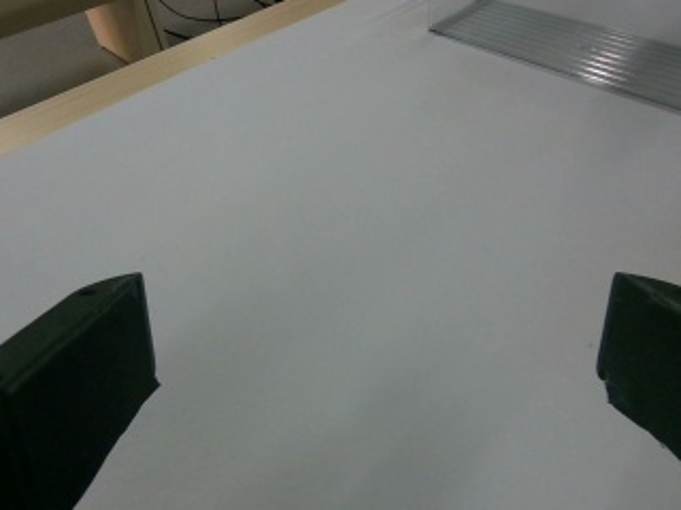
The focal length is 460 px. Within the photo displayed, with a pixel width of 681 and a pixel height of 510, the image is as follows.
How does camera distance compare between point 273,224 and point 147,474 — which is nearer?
point 147,474

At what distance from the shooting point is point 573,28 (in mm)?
404

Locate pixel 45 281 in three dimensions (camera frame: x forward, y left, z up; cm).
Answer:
(23.7, 15.3, -1.4)

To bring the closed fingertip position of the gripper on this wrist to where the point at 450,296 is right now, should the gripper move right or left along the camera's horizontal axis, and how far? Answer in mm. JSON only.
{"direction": "right", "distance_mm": 44}

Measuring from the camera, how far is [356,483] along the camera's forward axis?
0.171 m

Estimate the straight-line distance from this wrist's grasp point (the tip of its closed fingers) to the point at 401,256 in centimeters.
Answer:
13.1

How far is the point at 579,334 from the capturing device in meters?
0.209

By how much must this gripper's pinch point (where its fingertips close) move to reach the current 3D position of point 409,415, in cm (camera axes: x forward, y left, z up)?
(7.3, -1.9, -5.8)

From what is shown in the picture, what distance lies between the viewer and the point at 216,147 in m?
0.310

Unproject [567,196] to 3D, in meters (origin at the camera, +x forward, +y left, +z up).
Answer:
(0.269, -0.132, 0.034)

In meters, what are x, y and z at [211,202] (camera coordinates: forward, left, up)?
(0.274, 0.077, 0.031)

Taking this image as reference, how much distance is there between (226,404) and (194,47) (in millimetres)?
383

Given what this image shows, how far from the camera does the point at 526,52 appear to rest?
0.378 metres

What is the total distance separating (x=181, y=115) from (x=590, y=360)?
11.87 inches

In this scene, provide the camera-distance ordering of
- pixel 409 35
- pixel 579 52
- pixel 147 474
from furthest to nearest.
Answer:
pixel 409 35 → pixel 579 52 → pixel 147 474

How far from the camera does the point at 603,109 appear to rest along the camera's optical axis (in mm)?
326

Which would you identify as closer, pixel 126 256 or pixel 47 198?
pixel 126 256

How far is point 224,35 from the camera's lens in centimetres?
46.6

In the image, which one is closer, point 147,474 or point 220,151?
point 147,474

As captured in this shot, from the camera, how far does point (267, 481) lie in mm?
172

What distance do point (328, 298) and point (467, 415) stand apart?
82 mm

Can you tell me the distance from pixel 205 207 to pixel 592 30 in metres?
0.366

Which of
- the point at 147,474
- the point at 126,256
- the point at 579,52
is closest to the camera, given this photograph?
the point at 147,474

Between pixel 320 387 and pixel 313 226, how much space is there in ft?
0.315

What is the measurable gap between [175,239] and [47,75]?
1860 millimetres

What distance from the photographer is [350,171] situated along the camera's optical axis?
29.0cm

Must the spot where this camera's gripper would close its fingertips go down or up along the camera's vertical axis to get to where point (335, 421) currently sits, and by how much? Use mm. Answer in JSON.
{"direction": "down", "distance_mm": 60}
